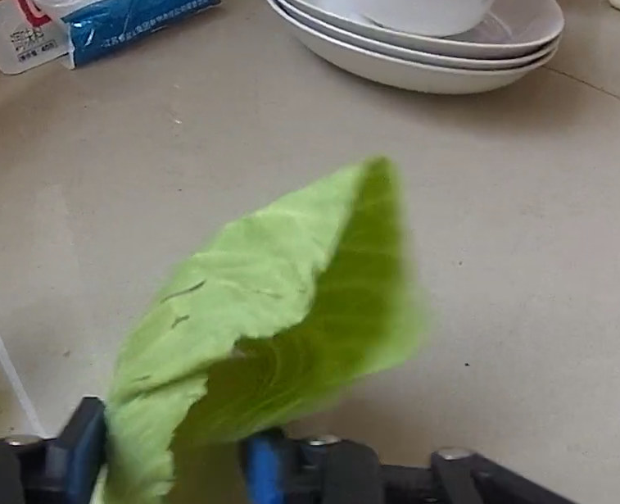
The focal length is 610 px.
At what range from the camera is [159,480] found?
0.112 metres

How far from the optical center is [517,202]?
0.270m

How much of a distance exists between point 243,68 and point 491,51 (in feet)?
0.447

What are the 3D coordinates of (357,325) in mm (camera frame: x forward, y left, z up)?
(128, -10, -15)

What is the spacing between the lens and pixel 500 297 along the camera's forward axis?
0.753ft

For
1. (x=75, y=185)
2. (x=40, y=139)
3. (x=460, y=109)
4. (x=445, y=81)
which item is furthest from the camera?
(x=460, y=109)

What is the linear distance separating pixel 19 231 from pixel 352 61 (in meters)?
0.182

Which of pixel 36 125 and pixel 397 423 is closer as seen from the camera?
pixel 397 423

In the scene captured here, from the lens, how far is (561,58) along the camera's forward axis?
391mm

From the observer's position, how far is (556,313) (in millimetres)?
227

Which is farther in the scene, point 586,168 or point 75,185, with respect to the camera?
point 586,168

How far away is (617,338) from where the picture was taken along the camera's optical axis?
0.726 ft

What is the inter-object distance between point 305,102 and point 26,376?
0.196 meters

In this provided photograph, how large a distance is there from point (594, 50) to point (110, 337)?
1.325 ft

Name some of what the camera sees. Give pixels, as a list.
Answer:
- green cabbage leaf [264,308]

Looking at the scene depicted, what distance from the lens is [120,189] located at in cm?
24.9

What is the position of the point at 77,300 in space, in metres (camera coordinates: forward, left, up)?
(0.205, 0.082, -0.017)

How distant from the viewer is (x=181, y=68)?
0.325 m
